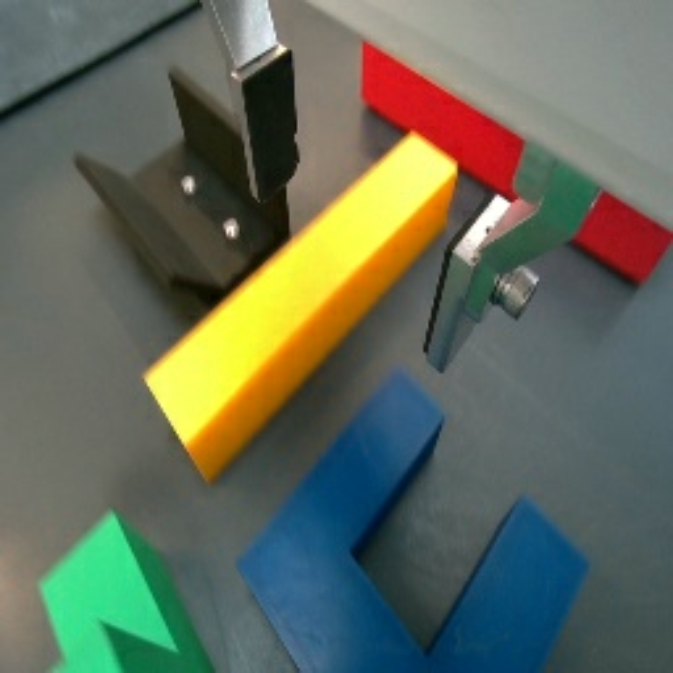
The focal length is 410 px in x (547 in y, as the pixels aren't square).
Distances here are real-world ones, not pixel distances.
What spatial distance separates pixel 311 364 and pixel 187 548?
9.4 centimetres

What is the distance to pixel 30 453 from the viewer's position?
221mm

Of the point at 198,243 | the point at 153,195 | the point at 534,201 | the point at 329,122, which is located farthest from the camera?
the point at 329,122

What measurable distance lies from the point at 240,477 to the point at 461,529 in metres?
0.11

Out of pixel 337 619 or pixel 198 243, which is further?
pixel 198 243

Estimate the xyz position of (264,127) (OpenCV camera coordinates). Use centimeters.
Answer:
(-2.3, -5.5, 14.3)

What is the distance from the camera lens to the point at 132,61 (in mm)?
395

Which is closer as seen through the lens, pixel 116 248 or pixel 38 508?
pixel 38 508

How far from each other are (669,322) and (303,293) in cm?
21.8

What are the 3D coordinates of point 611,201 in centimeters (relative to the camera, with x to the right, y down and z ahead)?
(16.6, -6.0, 24.0)

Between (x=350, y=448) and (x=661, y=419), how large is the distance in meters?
0.17

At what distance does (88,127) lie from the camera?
35.0cm

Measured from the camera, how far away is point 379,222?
0.23m

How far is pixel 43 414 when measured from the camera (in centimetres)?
23.1

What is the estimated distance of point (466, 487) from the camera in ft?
0.67

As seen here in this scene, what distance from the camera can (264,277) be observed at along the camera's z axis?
0.719ft

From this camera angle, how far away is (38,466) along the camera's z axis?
217mm

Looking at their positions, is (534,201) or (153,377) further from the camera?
(153,377)

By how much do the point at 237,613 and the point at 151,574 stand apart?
4.4 cm

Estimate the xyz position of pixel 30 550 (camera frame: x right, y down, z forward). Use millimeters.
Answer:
(-146, 79, 199)

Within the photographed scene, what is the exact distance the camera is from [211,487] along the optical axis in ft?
0.69

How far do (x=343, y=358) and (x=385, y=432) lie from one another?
0.198 ft

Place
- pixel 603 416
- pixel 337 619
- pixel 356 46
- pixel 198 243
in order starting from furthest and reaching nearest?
1. pixel 356 46
2. pixel 198 243
3. pixel 603 416
4. pixel 337 619
